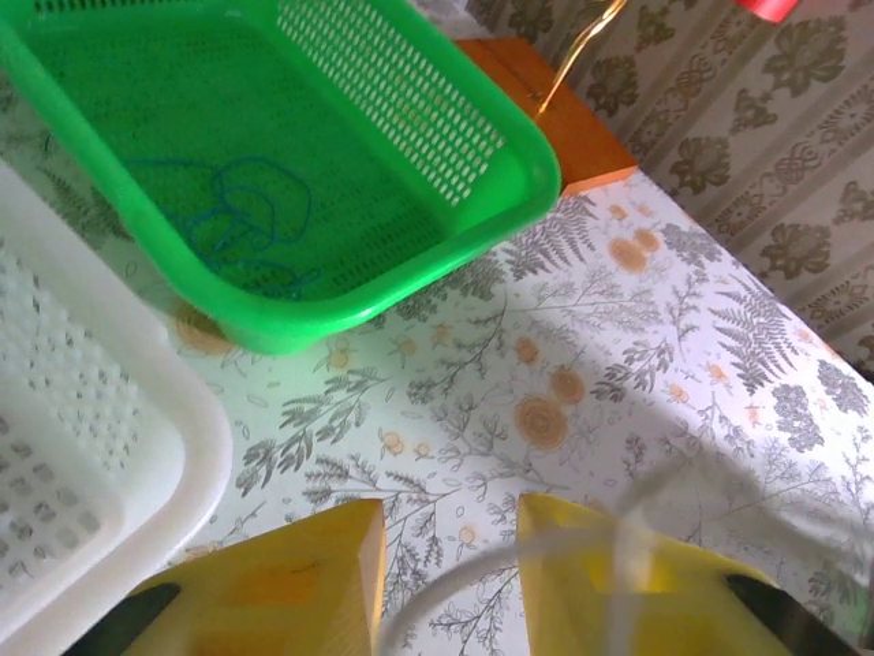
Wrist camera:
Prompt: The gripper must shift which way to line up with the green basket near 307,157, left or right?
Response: left

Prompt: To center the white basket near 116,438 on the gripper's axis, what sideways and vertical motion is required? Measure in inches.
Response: 5.5 left, 2.6 down

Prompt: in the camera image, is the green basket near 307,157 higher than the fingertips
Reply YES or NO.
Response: YES

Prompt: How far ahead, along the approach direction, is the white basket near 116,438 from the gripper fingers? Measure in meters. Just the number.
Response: 0.111

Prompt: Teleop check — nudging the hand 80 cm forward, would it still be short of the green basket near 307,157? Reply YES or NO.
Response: NO

